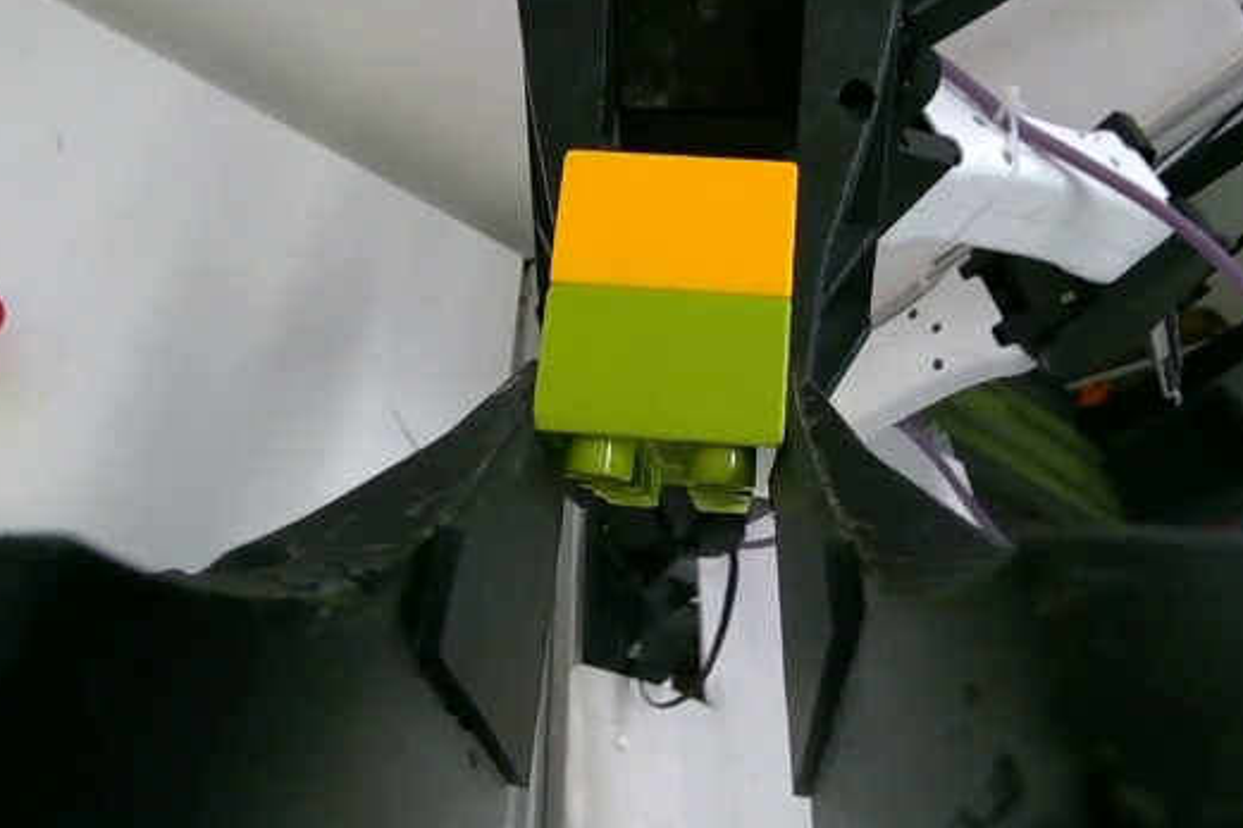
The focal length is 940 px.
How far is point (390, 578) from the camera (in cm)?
6.6
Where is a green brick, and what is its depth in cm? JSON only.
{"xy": [640, 361], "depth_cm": 12.0}
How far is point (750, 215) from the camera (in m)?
0.126
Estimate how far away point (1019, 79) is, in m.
0.788
